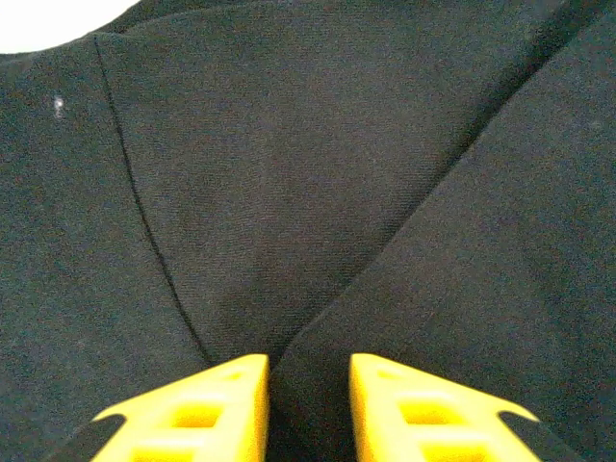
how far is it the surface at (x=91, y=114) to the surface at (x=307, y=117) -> roughly 2.8 inches
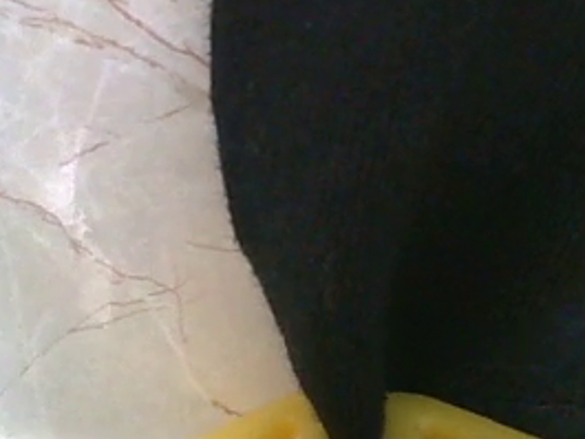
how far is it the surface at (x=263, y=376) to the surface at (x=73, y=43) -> roughly 1.6 inches
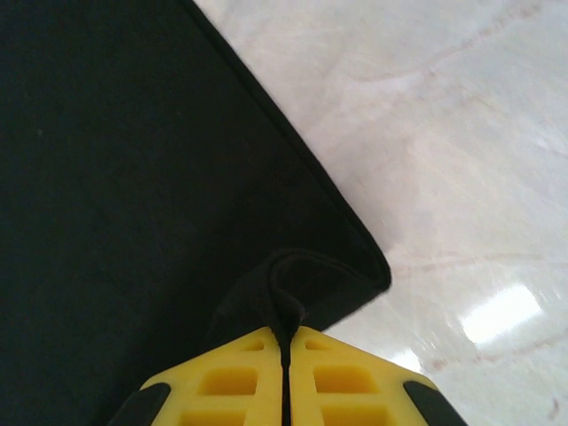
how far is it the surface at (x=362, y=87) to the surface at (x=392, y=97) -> roughly 0.5 inches
